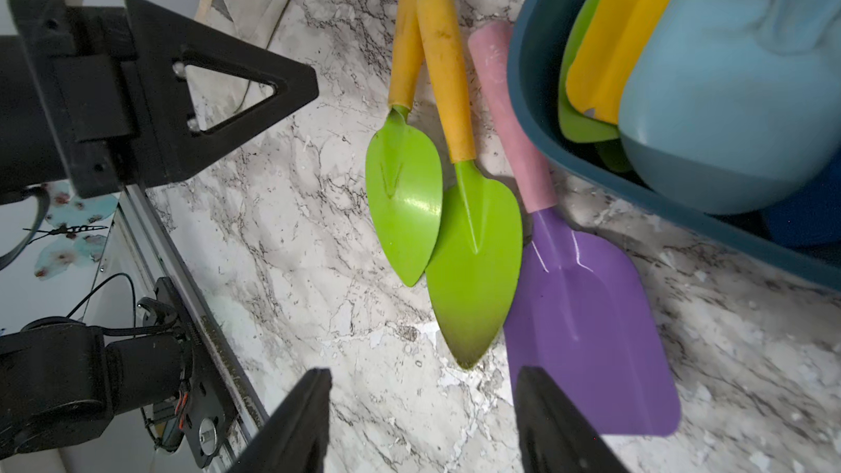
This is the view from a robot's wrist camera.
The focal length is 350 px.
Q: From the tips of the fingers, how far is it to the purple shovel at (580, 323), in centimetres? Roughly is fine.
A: Something like 12 centimetres.
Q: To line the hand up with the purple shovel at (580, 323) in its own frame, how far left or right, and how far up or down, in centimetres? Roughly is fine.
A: Move 8 centimetres right and 5 centimetres down.
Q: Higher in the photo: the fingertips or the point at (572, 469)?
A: In the photo, the fingertips appear higher than the point at (572, 469).
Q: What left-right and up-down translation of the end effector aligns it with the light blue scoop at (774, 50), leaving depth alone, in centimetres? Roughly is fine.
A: Shift 12 centimetres right and 8 centimetres up.
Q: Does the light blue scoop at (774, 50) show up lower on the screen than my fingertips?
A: No.
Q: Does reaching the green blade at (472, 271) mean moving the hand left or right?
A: Right!
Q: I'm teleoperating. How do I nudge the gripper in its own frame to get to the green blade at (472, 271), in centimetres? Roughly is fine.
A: It's 3 centimetres right, 5 centimetres down and 11 centimetres forward in the gripper's frame.
